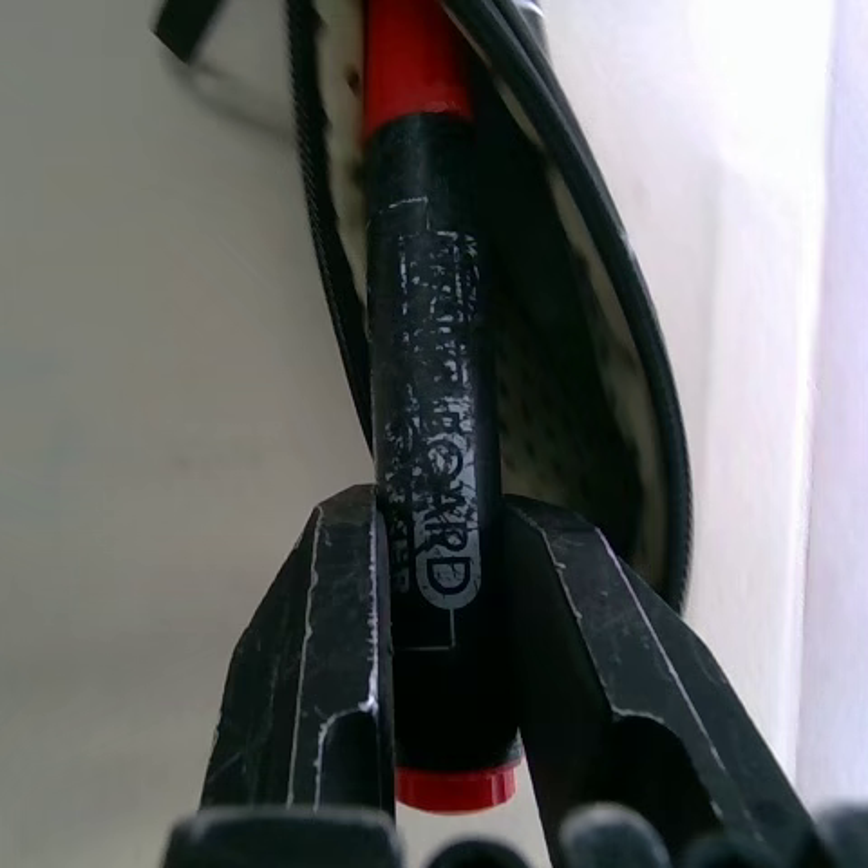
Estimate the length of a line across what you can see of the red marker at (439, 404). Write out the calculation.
Actual size ≈ 1.7 cm
Endpoints: (371, 408), (496, 402)
Size in the image = √((496 - 371)² + (408 - 402)²) = 125 px
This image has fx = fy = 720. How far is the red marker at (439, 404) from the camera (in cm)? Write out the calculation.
Distance from the camera = focal length · actual size / size in the image = 720 · 1.7 / 125 = 9.8 cm
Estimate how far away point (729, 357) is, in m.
0.250
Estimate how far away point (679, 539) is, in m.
0.107
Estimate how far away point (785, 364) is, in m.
0.264
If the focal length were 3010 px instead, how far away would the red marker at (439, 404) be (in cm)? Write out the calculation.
Distance from the camera = focal length · actual size / size in the image = 3010 · 1.7 / 125 = 40.9 cm
